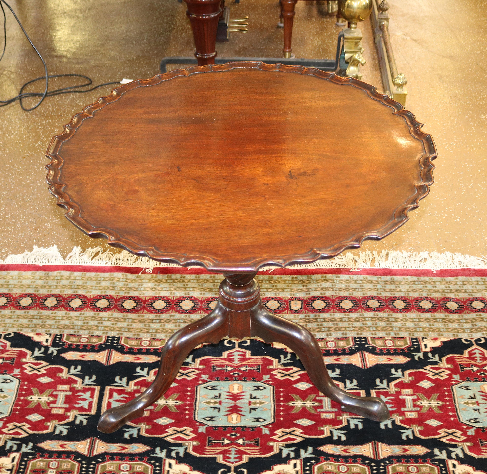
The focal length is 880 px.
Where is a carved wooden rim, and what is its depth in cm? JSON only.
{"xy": [209, 260], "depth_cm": 168.9}
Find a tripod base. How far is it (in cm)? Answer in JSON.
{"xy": [241, 324], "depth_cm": 215.5}
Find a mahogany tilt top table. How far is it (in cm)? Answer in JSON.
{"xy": [239, 191], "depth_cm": 183.3}
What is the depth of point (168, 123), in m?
2.04
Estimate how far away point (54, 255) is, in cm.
268.3
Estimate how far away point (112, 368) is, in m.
2.31
